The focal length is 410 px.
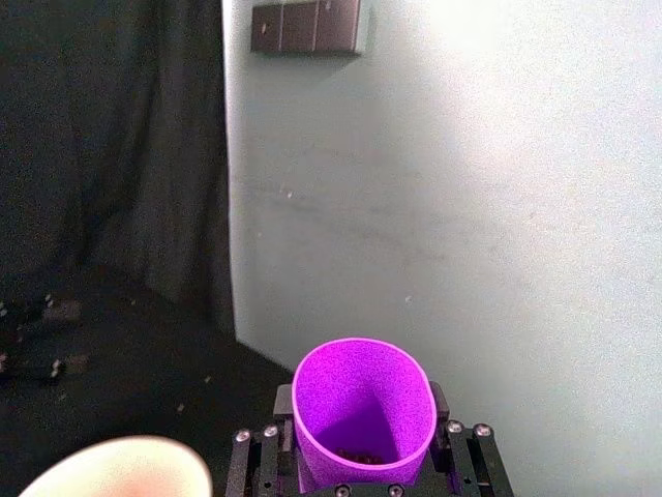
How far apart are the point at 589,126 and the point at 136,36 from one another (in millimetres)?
829

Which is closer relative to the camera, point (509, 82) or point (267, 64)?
point (509, 82)

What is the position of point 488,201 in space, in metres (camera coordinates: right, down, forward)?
(0.260, -0.079, 0.669)

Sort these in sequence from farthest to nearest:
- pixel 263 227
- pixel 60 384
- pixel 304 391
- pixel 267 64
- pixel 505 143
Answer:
pixel 263 227 → pixel 267 64 → pixel 505 143 → pixel 60 384 → pixel 304 391

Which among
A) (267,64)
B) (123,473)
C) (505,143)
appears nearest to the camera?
(123,473)

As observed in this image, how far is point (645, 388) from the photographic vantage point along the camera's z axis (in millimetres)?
589

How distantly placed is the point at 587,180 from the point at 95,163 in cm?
88.9

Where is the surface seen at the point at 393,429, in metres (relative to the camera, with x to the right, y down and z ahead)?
(0.025, 0.071, 0.160)

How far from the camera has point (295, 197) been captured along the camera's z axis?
2.982ft

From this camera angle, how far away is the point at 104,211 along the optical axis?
874 mm

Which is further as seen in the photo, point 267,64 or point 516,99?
point 267,64

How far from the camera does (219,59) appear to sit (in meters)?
0.87

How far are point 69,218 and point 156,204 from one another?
17.9 cm

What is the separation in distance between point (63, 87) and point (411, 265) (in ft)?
2.39

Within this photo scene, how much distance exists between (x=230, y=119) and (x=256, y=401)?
2.152 feet

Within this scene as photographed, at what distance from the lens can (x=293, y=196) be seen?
0.91 m

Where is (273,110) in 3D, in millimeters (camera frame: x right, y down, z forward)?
(-126, -307, 900)

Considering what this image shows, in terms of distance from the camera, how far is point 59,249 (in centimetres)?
83.3

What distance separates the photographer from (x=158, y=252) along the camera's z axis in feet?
3.20

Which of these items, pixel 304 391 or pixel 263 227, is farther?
pixel 263 227

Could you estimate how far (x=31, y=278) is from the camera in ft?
2.57

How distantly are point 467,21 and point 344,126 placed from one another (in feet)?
0.90

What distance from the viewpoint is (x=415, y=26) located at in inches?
27.08
